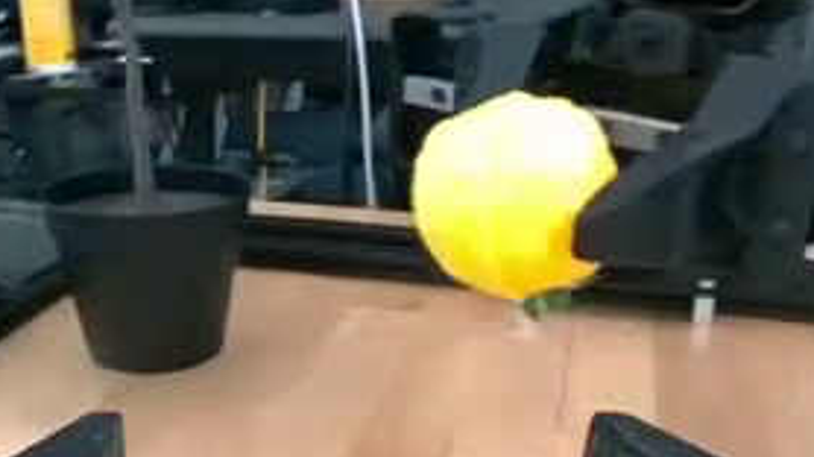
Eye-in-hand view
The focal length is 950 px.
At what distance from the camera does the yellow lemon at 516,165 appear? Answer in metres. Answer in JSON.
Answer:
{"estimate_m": 0.22}
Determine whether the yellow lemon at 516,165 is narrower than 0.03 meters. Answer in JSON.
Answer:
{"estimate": false}
